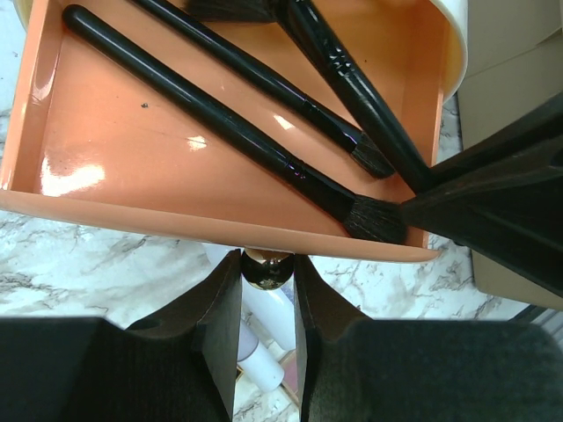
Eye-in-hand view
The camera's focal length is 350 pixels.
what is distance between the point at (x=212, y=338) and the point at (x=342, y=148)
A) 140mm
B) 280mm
A
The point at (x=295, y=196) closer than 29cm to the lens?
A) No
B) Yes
B
